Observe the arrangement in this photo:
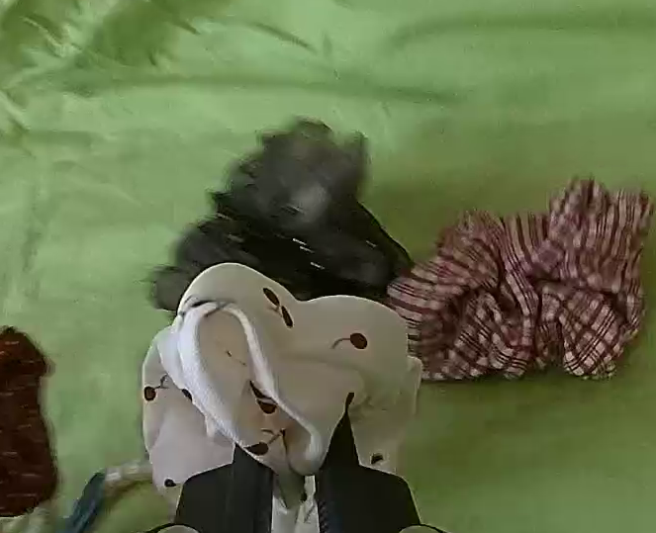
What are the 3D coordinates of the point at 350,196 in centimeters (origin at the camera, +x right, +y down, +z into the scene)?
(0.7, -2.2, 19.2)

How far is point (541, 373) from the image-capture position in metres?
0.19

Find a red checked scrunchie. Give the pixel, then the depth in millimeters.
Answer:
(533, 295), 184 millimeters

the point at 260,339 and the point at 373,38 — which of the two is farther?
the point at 373,38

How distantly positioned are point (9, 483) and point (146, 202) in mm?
187

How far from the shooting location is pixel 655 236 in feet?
0.65

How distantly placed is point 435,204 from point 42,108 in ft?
1.03

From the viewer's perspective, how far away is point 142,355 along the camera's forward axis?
26.4cm

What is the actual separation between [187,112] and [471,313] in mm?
247

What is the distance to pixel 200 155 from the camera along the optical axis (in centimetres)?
34.0

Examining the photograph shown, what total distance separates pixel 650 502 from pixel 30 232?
358 millimetres

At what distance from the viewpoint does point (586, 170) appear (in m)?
0.23

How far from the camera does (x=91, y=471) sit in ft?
0.77

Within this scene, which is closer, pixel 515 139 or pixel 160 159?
pixel 515 139

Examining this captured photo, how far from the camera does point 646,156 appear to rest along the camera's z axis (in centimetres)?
21.9

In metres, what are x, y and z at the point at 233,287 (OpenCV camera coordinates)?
(-0.018, 0.004, 0.112)

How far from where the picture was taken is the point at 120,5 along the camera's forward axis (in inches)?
14.98

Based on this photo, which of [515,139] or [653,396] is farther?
[515,139]
